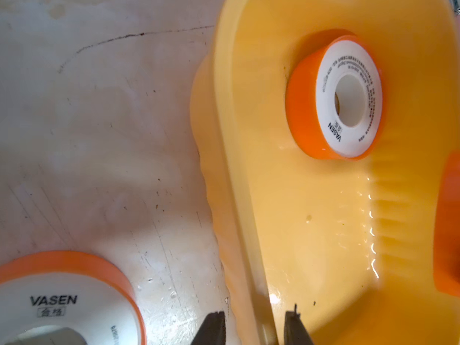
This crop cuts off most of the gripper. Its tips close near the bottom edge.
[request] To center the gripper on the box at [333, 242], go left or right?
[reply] Confirmed: right.
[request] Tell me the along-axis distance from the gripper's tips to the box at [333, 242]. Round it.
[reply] 3 in ahead.
